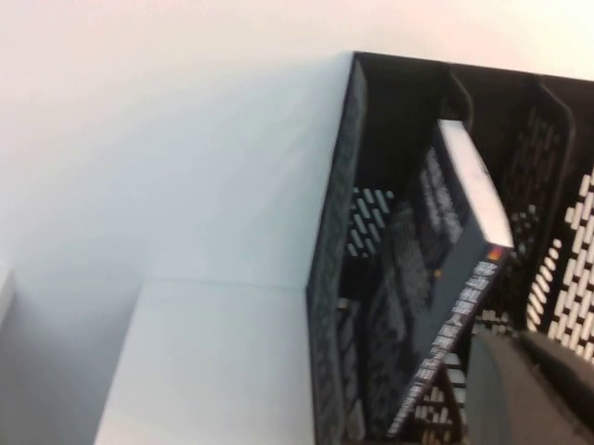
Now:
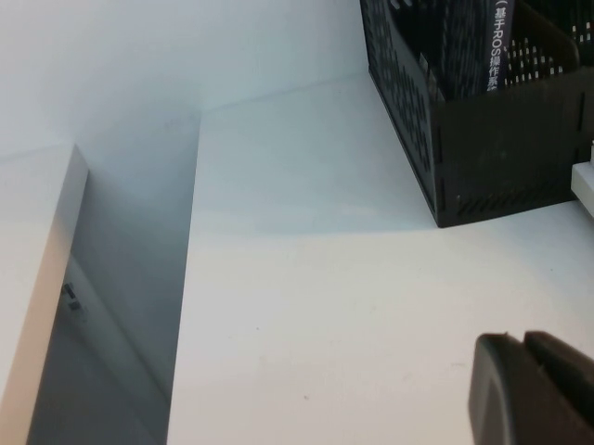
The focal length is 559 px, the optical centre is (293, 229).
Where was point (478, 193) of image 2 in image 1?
out of view
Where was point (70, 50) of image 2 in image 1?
[13, 214]
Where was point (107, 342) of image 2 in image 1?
out of view
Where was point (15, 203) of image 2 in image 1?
out of view
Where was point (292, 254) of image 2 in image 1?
out of view
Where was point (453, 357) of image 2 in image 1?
out of view
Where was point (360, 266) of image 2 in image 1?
out of view
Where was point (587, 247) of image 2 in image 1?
out of view
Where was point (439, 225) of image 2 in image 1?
out of view
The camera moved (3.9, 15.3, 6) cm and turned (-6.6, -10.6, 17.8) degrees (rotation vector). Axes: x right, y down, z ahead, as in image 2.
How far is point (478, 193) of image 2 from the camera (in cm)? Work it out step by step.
In image 1: out of view, so can't triangulate
Depth ≈ 34.1 cm
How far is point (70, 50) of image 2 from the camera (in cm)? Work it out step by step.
In image 1: (13, 214)
Lens distortion: small
Corrected for the turn = (13, 214) rotated by (6.6, 10.6, -17.8) degrees = (129, 219)
Parallax in y = 219 - 50 = 169 px
Pixels from centre = 219 - 229 = -10 px
Depth = (focal length * move down - pixels from centre * move ahead) / parallax = (559 * 15.3 - (-10) * 6) / 169 = (8552.7 - (-60)) / 169 = 8612.7 / 169 = 51.0 cm
